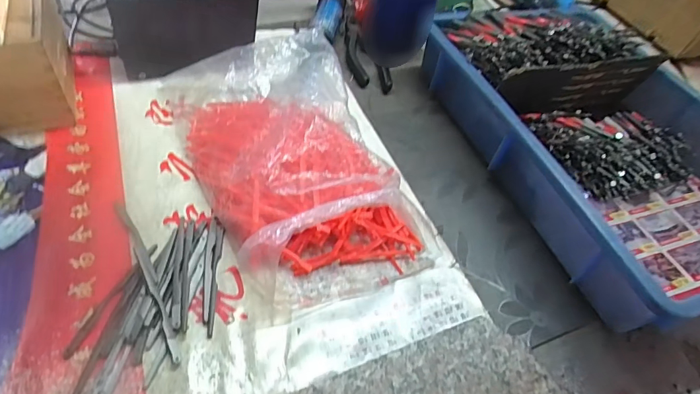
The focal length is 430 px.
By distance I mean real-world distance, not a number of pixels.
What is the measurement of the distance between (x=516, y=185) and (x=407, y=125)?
0.494 feet

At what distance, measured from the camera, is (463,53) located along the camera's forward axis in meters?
0.513

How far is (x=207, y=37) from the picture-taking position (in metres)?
0.500

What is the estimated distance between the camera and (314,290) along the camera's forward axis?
1.214 ft

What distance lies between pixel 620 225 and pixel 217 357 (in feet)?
1.414

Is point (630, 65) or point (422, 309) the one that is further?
point (630, 65)

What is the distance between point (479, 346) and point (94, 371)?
28.1 cm

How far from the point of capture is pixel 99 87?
1.642 feet

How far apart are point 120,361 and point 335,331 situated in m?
0.158

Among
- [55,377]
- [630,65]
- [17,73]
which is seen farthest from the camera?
[630,65]

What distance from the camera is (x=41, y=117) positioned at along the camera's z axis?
431 millimetres

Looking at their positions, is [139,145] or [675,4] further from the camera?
[675,4]

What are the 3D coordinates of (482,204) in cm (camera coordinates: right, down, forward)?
(14.4, 0.8, 47.0)

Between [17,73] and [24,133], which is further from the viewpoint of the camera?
[24,133]

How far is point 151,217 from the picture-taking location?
39.6cm

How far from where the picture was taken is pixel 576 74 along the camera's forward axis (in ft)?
1.610

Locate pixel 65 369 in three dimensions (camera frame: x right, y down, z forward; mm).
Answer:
(-201, 121, 305)

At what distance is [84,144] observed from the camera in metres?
0.441

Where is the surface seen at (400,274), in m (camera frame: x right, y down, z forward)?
(0.046, 0.070, 0.395)

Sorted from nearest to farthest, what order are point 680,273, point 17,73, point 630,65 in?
1. point 17,73
2. point 680,273
3. point 630,65

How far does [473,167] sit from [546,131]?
86 mm

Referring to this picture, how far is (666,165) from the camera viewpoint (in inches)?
20.35

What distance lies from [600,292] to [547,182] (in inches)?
4.16
